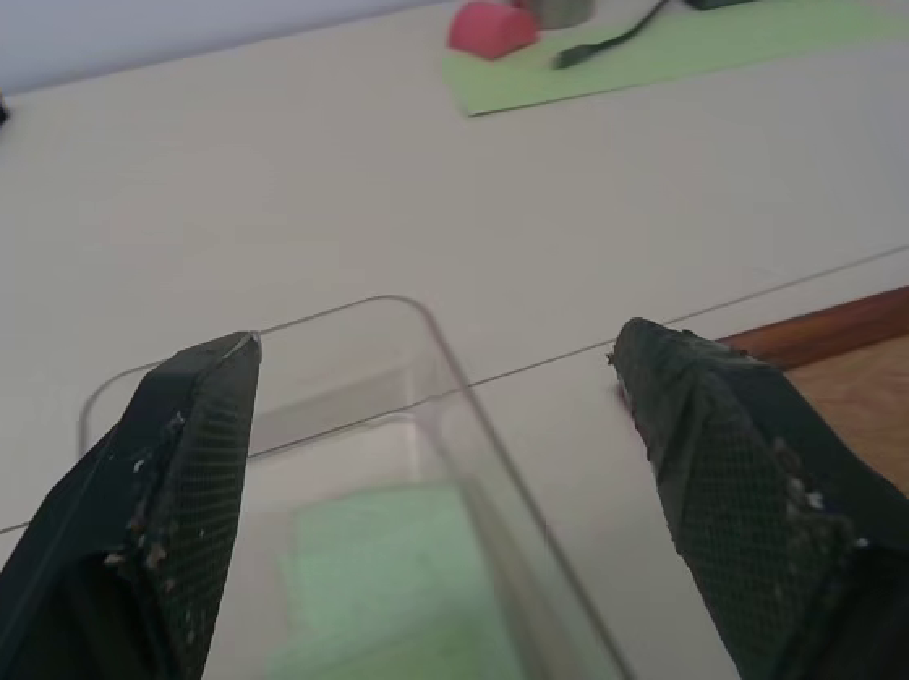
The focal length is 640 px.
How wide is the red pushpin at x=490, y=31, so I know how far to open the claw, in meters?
0.041 m
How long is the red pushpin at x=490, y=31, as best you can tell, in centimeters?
6.2 cm
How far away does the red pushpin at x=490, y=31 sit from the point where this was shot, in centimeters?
45.1 cm
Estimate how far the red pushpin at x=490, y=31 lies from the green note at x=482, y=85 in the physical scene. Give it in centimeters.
5.2 cm
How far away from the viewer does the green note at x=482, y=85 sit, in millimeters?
428 mm
